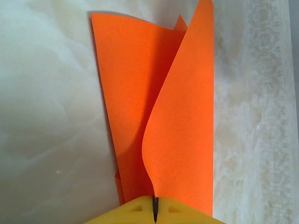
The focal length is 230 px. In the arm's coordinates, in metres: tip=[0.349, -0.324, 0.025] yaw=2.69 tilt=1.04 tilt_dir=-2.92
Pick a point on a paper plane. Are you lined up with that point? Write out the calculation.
Paper plane: pixel (175, 129)
Going straight down, the gripper lands at: (136, 206)
Error right in the picture ≈ 0.010 m
Error up in the picture ≈ 0.033 m
Picture right, in the arm's axes = (cos(yaw), sin(yaw)) = (cos(2.69), sin(2.69)) = (-0.900, 0.436)
Picture up, in the arm's axes = (-sin(yaw), cos(yaw)) = (-0.436, -0.900)
Move = error right × picture right + error up × picture up = 0.010 × (-0.900, 0.436) + 0.033 × (-0.436, -0.900) = (-0.023, -0.025) m
Goal = tip + move = (0.349, -0.324) + (-0.023, -0.025) = (0.326, -0.349) m
Distance to move = √((-0.023)² + (-0.025)²) = 0.034 m
Lined up (within 0.02 m)? 0.034 ≥ 0.02, so no
